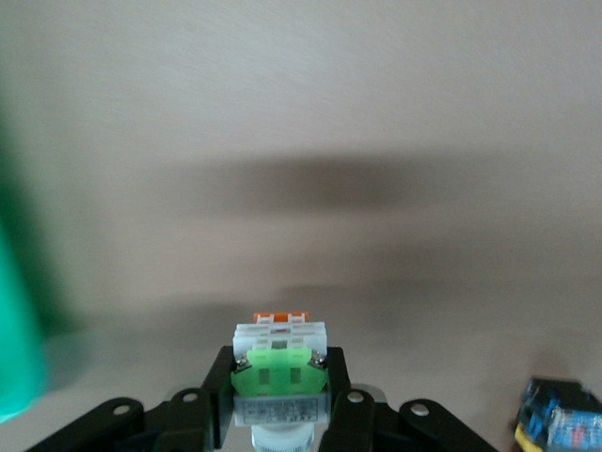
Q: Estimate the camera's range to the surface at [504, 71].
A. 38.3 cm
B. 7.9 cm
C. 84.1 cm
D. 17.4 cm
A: D
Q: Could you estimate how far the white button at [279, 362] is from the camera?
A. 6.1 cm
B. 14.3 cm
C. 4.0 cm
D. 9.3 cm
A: B
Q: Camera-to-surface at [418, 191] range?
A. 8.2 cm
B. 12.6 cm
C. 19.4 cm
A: C
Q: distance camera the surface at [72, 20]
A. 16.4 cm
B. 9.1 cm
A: A
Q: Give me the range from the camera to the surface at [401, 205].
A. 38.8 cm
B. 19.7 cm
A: B
